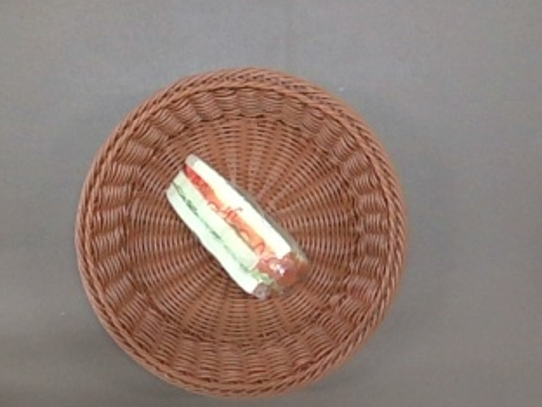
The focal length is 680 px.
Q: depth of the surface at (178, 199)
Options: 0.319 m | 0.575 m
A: 0.575 m
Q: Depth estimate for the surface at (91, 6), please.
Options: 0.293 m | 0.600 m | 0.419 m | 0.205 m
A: 0.600 m
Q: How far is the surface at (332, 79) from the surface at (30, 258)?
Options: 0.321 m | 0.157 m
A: 0.321 m
